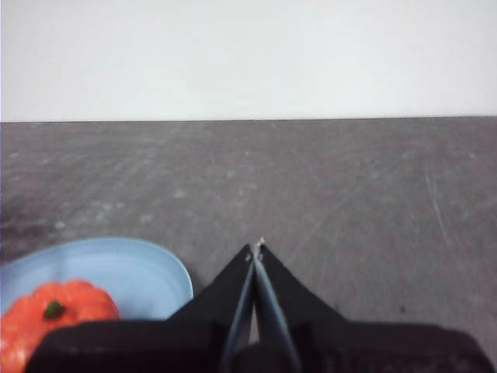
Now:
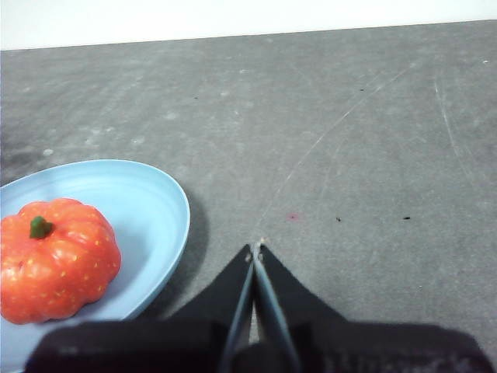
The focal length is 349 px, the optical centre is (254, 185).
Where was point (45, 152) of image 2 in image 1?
[57, 225]
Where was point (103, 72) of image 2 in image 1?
[119, 148]
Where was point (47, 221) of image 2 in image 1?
[60, 305]
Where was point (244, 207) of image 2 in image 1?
hidden
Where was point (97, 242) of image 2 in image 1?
hidden
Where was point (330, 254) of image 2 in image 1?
hidden
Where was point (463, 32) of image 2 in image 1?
[452, 126]
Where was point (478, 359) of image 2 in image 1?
on the gripper
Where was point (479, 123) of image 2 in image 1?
[468, 216]
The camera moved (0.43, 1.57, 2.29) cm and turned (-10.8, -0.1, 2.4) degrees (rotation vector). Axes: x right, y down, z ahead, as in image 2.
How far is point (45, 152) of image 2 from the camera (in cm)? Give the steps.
Match in image 1: (57, 225)
Lens distortion: small
Without the rotation = (57, 225) rotated by (10.8, 0.1, -2.4) degrees = (59, 167)
Parallax in y = 167 - 152 = 15 px
Pixels from centre = 167 - 185 = -18 px
Depth = (focal length * move down - pixels from centre * move ahead) / parallax = (349 * 1.57 - (-18) * 2.29) / 15 = (547.93 - (-41.22)) / 15 = 589.15 / 15 = 39.3 cm
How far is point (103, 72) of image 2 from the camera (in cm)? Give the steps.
Match in image 1: (119, 148)
Lens distortion: small
Without the rotation = (119, 148) rotated by (10.8, 0.1, -2.4) degrees = (112, 85)
Parallax in y = 85 - 72 = 13 px
Pixels from centre = 85 - 185 = -100 px
Depth = (focal length * move down - pixels from centre * move ahead) / parallax = (349 * 1.57 - (-100) * 2.29) / 13 = (547.93 - (-229)) / 13 = 776.93 / 13 = 59.8 cm
